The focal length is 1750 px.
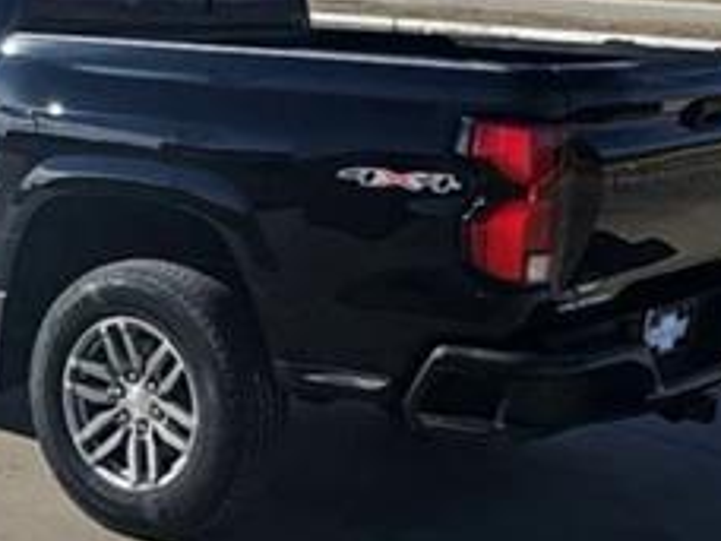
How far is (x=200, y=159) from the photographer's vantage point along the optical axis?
15.6 ft

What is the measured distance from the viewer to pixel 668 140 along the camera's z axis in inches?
192

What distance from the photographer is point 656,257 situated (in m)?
4.95

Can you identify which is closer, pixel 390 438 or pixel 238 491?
pixel 238 491

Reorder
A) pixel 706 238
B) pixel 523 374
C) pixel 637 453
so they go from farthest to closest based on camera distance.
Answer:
pixel 637 453 → pixel 706 238 → pixel 523 374

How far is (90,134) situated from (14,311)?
0.70 metres

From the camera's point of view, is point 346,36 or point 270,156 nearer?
point 270,156

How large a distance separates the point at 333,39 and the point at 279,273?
1.98 meters

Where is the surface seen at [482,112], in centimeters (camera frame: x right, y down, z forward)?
(29, -38, 433)

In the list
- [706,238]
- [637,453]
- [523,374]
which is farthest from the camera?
[637,453]

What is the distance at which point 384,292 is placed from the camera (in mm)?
4548

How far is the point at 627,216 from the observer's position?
4.73m

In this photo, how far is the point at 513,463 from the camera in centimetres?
608

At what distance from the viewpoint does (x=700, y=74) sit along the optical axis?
5053mm

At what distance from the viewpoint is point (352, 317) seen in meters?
4.63

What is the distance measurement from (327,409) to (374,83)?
2336mm

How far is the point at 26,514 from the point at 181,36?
5.91ft

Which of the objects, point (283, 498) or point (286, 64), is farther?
point (283, 498)

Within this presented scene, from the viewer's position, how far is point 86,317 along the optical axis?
5.02 metres

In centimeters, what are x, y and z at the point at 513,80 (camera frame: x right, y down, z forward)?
(37, -46, 431)

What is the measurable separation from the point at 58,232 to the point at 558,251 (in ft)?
5.23

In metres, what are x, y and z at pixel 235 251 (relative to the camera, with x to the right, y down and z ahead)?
(-0.34, -0.05, 4.75)

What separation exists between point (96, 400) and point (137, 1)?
4.85 feet
